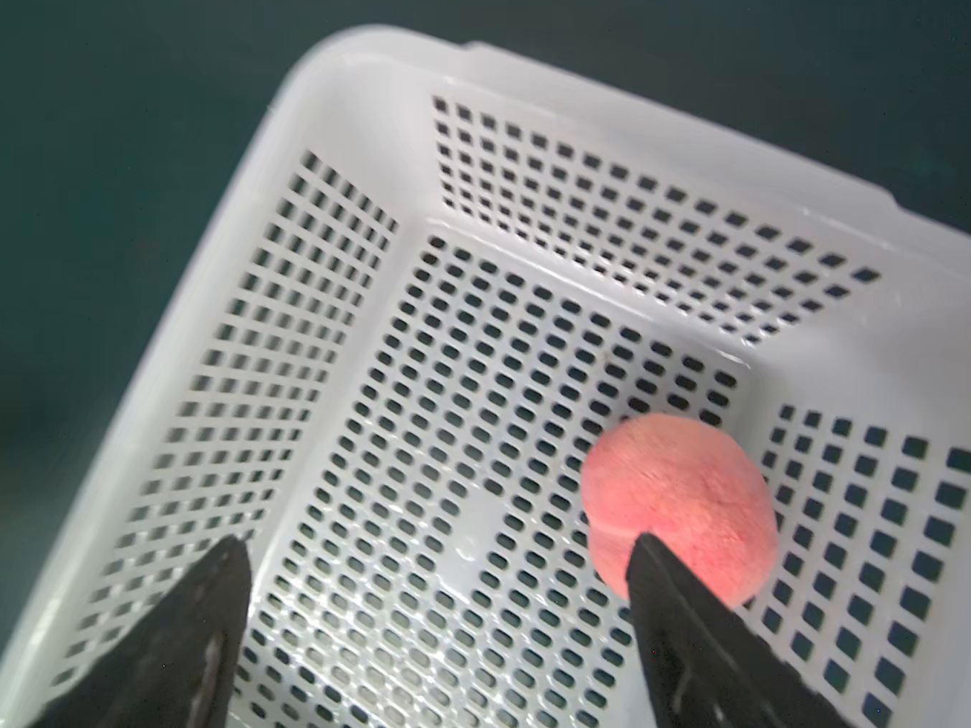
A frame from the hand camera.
Checking: how far is the white basket @ (497, 259) from my camera right now in inches? Just the number.
Answer:
10.6
do i go right to grab the white basket @ (497, 259)? Write 1 for yes and 0 for no.
Answer:
1
